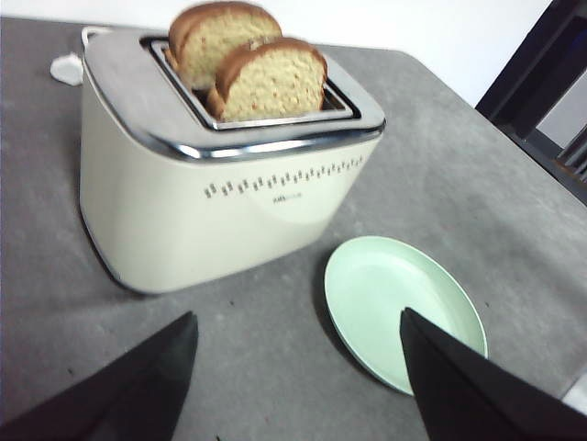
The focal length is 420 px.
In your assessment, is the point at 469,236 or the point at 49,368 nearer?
the point at 49,368

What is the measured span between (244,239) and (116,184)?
0.384 ft

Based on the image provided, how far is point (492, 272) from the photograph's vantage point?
62.3 cm

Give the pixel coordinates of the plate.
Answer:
[404, 304]

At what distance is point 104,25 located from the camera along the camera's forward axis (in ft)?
2.26

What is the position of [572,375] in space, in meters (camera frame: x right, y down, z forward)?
(0.349, 0.198, 0.535)

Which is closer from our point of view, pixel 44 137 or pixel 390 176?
pixel 44 137

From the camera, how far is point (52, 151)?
466 mm

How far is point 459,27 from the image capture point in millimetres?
1239

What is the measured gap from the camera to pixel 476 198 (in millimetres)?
760

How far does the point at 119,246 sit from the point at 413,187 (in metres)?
0.50

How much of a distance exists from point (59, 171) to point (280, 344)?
0.982ft

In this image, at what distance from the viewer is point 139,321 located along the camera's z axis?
370 mm

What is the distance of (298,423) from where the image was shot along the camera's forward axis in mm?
361

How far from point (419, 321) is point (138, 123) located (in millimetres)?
226

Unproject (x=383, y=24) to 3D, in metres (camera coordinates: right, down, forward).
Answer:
(0.212, -0.500, 1.066)

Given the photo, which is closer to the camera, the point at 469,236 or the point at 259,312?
the point at 259,312

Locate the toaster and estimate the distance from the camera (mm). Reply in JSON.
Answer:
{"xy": [212, 193], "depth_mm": 299}

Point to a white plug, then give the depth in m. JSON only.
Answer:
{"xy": [67, 69], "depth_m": 0.543}

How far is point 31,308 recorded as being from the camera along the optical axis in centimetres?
34.4

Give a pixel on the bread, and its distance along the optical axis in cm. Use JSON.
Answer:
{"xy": [272, 83], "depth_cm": 32.7}
